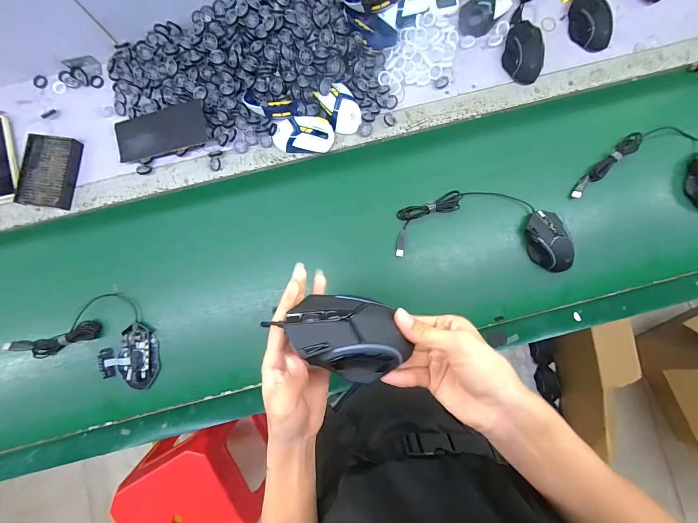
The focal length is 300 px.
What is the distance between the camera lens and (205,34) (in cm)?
54.5

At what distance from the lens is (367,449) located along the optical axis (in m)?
0.354

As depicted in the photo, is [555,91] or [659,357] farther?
[659,357]

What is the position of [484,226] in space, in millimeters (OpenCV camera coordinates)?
(259, -66, 578)

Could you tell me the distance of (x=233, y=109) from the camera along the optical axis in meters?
0.577

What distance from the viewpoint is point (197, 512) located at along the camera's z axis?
78.6cm

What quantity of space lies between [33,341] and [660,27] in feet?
4.358

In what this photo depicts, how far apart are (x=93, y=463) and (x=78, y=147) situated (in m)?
1.250

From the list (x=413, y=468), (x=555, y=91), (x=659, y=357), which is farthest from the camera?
(x=659, y=357)

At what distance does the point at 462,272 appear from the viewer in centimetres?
57.6

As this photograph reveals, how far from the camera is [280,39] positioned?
534 millimetres

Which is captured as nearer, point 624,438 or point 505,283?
point 505,283

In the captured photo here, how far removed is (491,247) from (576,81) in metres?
0.372

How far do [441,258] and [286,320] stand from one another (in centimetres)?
39.2

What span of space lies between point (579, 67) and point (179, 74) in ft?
2.533

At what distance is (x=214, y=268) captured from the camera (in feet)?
2.067

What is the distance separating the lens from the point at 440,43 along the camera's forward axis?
1.943 ft

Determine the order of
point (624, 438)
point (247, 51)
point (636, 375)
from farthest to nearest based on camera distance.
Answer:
point (624, 438) → point (636, 375) → point (247, 51)

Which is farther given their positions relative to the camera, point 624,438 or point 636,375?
point 624,438

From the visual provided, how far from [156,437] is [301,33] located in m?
0.765

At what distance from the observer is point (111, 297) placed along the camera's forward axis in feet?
1.873

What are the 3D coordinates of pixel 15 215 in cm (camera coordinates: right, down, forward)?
(-63.8, -8.9, 57.8)

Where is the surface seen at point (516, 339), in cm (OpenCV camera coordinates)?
(31.3, 14.5, 56.6)
